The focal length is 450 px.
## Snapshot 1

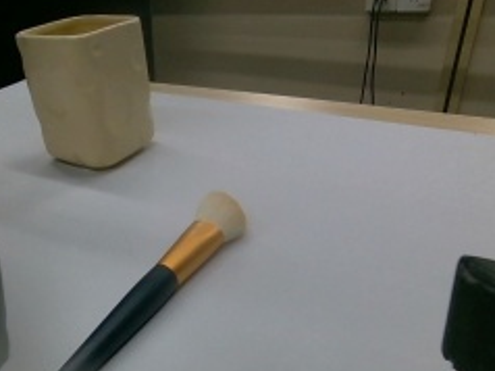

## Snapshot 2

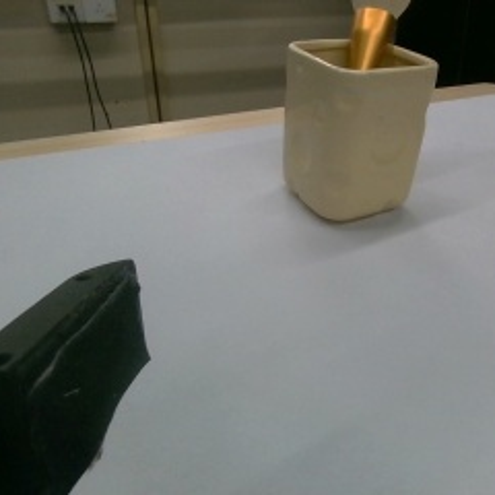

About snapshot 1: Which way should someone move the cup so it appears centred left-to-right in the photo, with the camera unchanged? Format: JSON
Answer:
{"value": "right"}
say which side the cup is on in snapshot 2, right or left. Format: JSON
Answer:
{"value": "right"}
